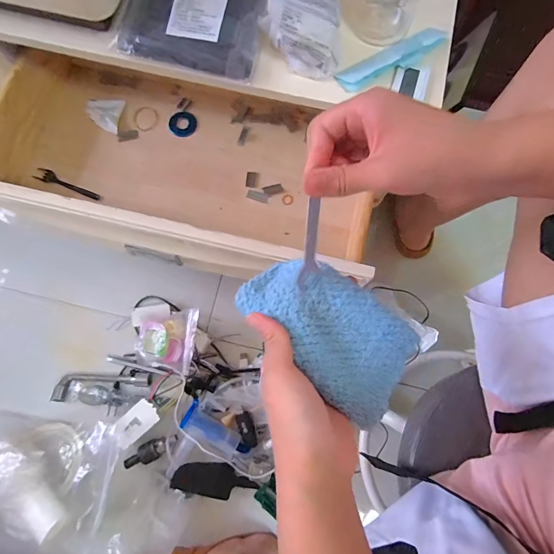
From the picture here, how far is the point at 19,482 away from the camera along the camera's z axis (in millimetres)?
524

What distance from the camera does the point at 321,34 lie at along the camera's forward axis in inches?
15.02

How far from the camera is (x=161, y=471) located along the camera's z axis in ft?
1.953

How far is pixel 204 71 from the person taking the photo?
0.417 metres

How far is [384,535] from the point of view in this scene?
354mm

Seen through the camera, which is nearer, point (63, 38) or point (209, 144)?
point (63, 38)

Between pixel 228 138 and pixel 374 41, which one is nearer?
pixel 374 41

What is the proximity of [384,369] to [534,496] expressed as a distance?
198 millimetres

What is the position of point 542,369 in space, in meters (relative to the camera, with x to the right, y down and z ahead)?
(0.266, 0.093, 0.350)

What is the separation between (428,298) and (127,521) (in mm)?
623

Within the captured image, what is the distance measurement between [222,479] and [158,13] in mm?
666

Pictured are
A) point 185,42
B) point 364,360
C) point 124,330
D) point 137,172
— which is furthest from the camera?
point 124,330

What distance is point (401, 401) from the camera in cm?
65.0

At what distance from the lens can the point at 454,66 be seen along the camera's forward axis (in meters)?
0.598

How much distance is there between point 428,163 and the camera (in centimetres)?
21.1

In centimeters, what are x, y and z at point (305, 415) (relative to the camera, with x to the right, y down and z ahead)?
(1.7, 8.3, 21.1)

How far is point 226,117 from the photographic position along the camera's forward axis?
0.579 m

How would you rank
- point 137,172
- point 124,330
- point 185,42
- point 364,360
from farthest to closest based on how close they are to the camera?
1. point 124,330
2. point 137,172
3. point 185,42
4. point 364,360

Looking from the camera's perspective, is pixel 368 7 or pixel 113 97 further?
pixel 113 97

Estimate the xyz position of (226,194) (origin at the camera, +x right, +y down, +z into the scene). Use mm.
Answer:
(-79, -128, 544)

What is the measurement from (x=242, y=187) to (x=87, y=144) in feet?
0.847

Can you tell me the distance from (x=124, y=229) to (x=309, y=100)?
27.3 centimetres

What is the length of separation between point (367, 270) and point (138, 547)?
1.659ft
